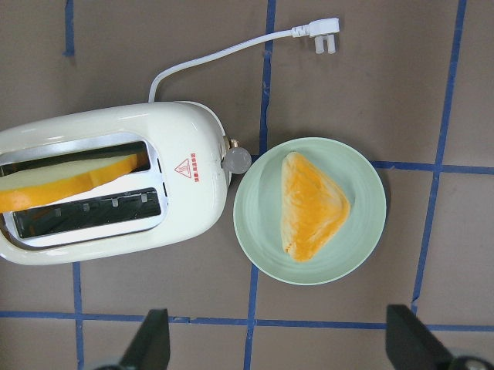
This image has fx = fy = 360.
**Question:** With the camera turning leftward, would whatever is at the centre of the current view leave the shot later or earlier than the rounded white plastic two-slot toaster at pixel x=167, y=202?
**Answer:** earlier

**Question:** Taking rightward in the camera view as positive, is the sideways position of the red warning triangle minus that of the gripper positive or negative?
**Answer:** negative

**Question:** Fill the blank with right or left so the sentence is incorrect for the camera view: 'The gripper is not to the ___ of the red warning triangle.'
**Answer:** right

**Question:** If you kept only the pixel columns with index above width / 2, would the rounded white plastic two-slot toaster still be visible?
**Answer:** no

